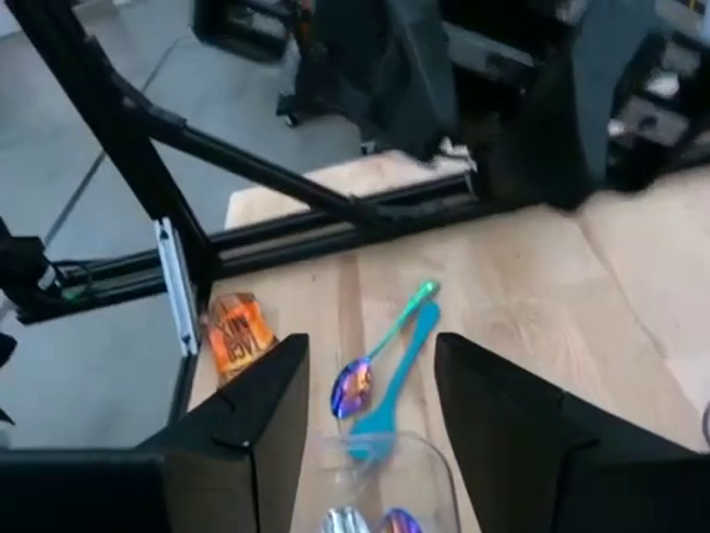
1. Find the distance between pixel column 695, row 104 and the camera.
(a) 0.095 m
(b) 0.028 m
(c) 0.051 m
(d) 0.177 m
(d) 0.177 m
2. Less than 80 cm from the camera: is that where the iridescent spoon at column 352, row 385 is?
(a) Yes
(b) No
(a) Yes
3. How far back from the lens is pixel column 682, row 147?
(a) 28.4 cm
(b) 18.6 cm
(b) 18.6 cm
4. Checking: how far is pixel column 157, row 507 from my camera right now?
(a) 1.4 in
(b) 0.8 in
(a) 1.4 in
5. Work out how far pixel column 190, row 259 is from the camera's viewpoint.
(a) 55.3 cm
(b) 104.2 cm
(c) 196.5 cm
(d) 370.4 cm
(a) 55.3 cm
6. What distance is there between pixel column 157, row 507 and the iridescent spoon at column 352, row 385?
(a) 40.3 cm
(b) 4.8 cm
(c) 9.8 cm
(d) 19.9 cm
(a) 40.3 cm
